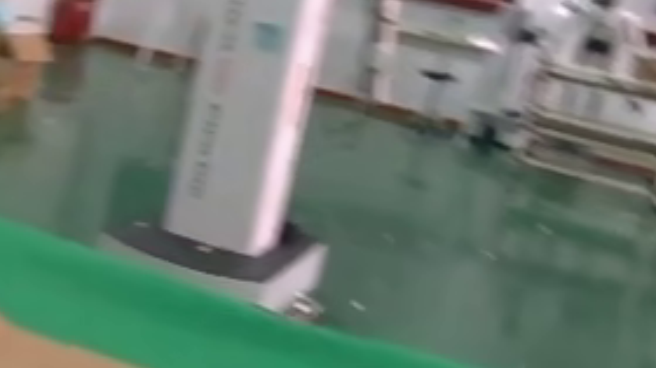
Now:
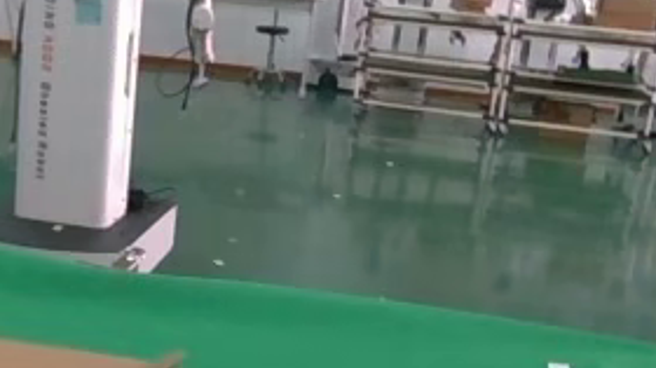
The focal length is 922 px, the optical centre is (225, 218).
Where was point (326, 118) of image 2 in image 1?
[482, 172]
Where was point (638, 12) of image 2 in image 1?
out of view
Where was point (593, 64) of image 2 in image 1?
out of view
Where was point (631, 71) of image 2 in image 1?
out of view
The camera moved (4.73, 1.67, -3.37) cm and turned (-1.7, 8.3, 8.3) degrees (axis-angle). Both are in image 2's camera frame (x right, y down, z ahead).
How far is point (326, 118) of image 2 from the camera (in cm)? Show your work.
In image 1: (482, 172)
Lens distortion: small
Without the rotation = (482, 172) rotated by (1.7, -8.3, -8.3) degrees = (333, 120)
Parallax in x = 333 - 326 = 7 px, too small to triangulate
Depth ≈ 580.8 cm
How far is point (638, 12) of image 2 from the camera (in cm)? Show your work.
In image 1: out of view, so can't triangulate
Depth ≈ 584.4 cm
